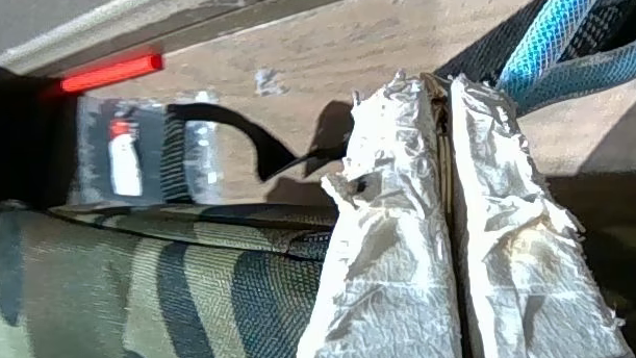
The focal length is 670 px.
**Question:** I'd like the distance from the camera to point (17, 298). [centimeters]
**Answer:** 24.5 centimeters

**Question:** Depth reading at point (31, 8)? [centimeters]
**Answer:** 44.3 centimeters

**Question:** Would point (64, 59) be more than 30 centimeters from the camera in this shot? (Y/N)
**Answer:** Y

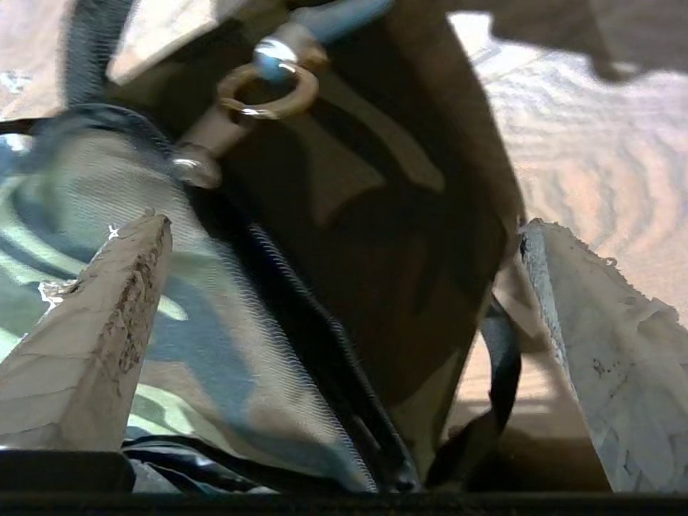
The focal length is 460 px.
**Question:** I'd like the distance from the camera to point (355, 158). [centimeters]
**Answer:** 17.4 centimeters

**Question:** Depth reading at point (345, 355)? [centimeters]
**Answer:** 14.5 centimeters

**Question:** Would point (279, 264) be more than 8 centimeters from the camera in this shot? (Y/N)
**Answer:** Y

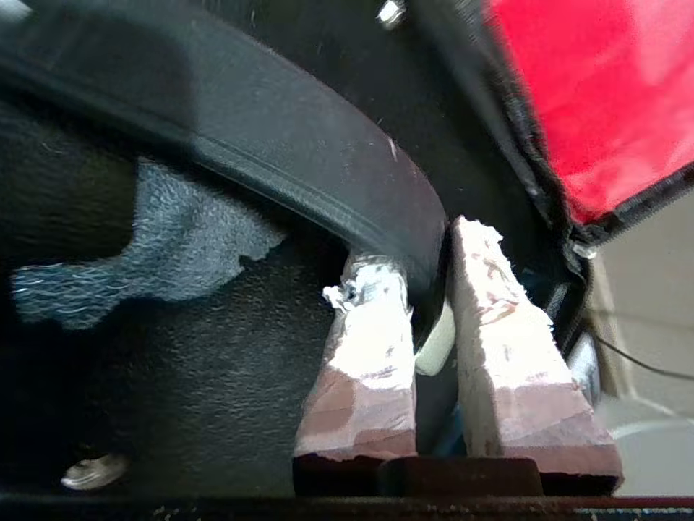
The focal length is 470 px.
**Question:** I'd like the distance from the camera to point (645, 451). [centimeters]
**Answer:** 60.1 centimeters

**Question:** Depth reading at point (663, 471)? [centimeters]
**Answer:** 57.9 centimeters

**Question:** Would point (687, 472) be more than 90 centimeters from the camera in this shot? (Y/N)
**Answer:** N

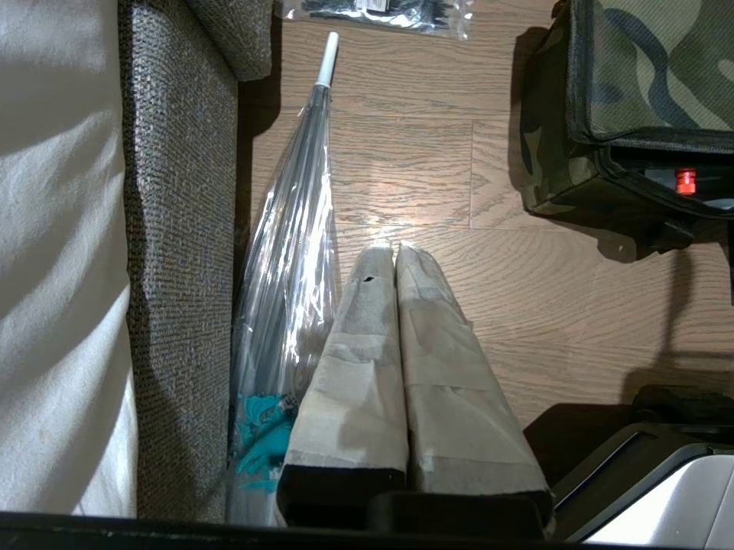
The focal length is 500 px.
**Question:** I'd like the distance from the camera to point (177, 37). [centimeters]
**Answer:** 31.0 centimeters

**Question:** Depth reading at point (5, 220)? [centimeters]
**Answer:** 17.0 centimeters

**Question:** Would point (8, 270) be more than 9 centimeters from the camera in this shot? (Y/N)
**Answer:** Y

